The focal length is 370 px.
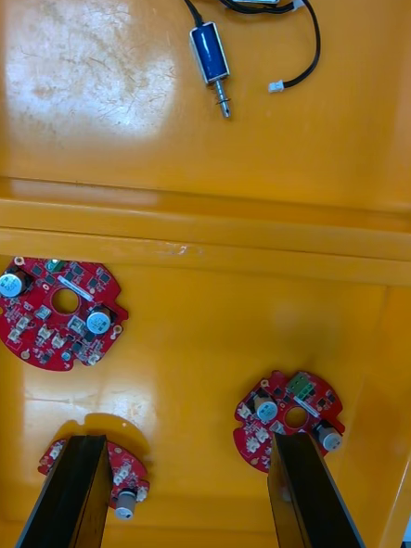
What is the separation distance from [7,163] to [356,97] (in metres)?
0.23

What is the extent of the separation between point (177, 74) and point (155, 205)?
89 millimetres

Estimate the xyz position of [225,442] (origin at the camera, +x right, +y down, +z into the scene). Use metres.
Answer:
(0.017, 0.143, 0.308)

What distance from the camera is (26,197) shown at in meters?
0.19

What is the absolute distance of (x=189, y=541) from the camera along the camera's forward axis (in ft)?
1.07

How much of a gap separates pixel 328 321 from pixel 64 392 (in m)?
0.21

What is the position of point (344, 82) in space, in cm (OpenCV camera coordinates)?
(8.8, -12.1, 23.2)

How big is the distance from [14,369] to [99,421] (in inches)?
3.15

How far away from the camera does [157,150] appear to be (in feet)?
0.78

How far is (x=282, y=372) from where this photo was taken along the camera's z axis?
29.1 centimetres

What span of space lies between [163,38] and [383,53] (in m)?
0.14

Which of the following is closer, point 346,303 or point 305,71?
point 305,71

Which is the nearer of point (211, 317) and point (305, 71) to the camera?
point (305, 71)

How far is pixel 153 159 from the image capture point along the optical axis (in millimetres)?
240

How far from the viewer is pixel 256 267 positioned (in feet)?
0.65

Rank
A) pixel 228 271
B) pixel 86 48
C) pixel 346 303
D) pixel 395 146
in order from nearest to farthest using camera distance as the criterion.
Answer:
pixel 228 271 < pixel 86 48 < pixel 395 146 < pixel 346 303

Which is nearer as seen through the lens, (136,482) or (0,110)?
(0,110)

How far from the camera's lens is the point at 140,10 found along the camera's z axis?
214 millimetres

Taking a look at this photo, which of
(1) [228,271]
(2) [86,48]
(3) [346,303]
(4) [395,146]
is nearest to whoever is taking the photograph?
(1) [228,271]

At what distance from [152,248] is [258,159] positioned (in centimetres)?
10.3

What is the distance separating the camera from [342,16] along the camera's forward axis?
8.70 inches

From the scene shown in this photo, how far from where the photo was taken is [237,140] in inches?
9.41

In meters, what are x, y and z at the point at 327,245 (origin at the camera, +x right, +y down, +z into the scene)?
(0.065, -0.015, 0.196)
